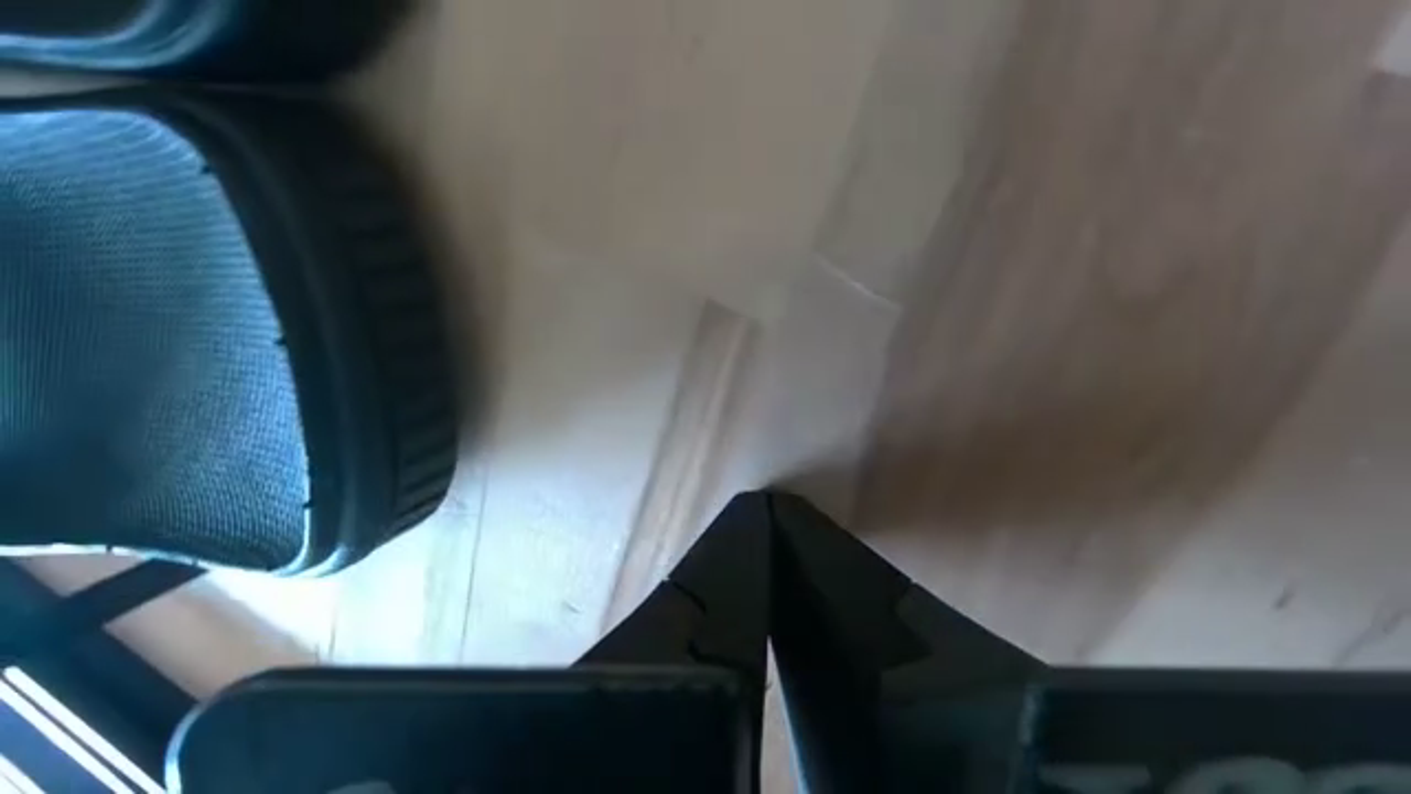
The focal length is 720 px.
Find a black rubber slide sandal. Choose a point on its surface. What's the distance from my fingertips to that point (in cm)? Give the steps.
Where the fingertips would meet: at (776, 528), depth ≈ 11.0 cm
Black rubber slide sandal: at (228, 398), depth ≈ 11.2 cm
Forward = object depth - fingertip depth = 11.2 - 11.0 = 0.2 cm
Right of the fingertips ≈ -8.6 cm
Down from the fingertips ≈ -2.0 cm
Distance = √(forward² + right² + down²) = √(0.2² + (-8.6)² + (-2.0)²) = 8.8 cm
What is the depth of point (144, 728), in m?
0.188
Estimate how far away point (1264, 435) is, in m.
0.077
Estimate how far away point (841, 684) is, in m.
0.067
